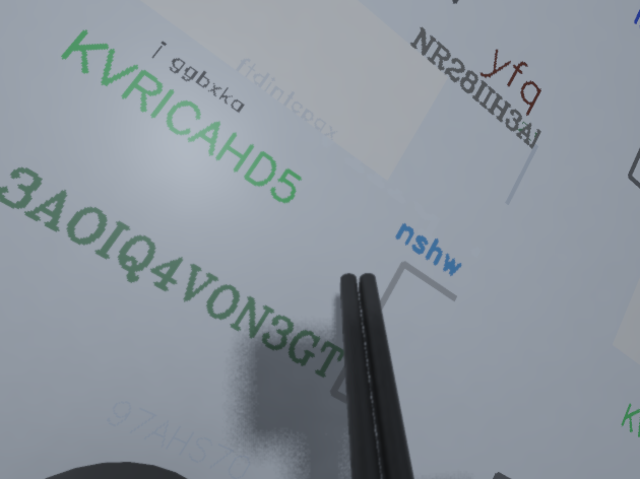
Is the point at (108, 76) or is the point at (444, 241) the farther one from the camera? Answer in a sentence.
The point at (444, 241), it's more distant.

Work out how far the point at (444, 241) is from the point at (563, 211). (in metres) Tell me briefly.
About 0.076 metres, straight-line.

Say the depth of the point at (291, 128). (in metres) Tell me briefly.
Around 0.129 metres.

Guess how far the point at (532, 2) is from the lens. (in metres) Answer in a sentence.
Its depth is about 0.163 metres.

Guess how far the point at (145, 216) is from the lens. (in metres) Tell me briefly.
0.114 metres.

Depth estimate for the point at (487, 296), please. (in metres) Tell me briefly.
Estimated at 0.151 metres.

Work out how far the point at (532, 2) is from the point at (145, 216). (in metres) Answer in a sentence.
I get 0.221 metres.

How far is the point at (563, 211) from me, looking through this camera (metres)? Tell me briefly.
Depth: 0.164 metres.

